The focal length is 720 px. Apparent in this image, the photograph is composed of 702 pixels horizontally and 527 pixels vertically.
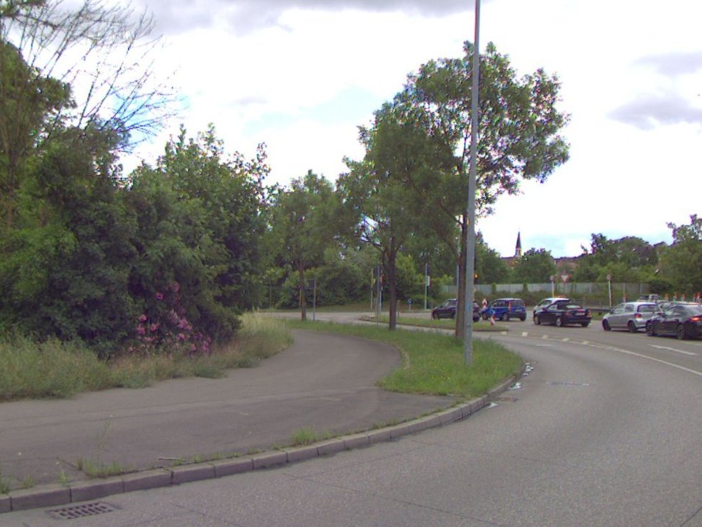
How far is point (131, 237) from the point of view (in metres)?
14.6

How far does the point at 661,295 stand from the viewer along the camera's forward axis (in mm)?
81818

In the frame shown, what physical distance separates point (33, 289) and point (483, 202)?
18.3 metres

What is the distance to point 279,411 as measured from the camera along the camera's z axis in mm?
9200

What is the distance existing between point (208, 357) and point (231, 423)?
667 cm

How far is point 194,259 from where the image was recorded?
1522 cm

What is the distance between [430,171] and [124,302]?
39.5 ft

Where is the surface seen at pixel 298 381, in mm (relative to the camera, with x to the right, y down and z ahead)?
(-918, 1962, 12359)

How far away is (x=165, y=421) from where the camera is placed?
26.1 feet

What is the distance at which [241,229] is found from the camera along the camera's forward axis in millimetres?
17537

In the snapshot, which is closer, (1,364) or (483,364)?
(1,364)

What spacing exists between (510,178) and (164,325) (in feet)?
50.0

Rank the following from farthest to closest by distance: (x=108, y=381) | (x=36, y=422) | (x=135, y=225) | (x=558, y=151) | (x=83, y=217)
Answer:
(x=558, y=151) → (x=135, y=225) → (x=83, y=217) → (x=108, y=381) → (x=36, y=422)

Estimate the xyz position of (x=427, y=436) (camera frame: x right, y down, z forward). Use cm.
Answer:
(88, 199, 874)

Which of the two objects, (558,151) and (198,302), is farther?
(558,151)

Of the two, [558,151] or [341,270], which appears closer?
[558,151]

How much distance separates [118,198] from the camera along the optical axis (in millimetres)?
13824

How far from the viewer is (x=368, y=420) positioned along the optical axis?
9.02 meters

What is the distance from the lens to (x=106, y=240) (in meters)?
13.5

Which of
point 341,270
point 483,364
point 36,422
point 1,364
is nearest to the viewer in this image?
point 36,422

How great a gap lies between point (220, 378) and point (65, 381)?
3.03m

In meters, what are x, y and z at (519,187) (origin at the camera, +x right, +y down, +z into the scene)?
(4.97, -2.18, 23.10)

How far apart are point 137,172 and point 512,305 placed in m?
41.0
